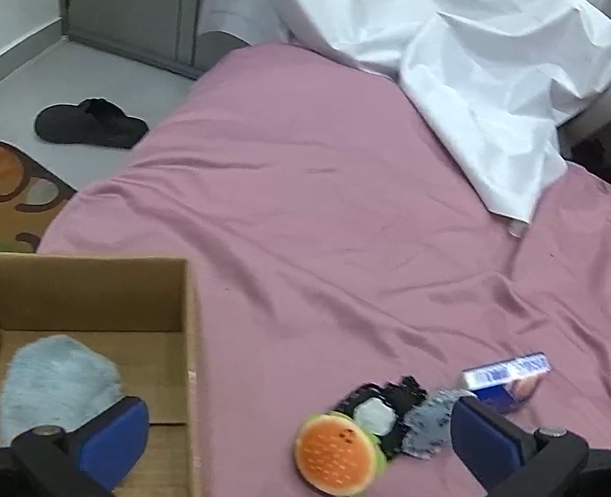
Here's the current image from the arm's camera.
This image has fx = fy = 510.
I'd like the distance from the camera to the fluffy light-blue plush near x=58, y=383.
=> Approx. 24.7 centimeters.
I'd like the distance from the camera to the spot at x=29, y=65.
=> Approx. 132.5 centimeters.
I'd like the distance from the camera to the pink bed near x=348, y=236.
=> Approx. 46.0 centimeters.
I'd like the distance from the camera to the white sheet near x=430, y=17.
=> Approx. 66.4 centimeters.
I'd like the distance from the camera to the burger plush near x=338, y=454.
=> Approx. 30.6 centimeters.
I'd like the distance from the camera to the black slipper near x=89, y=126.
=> Approx. 109.9 centimeters.
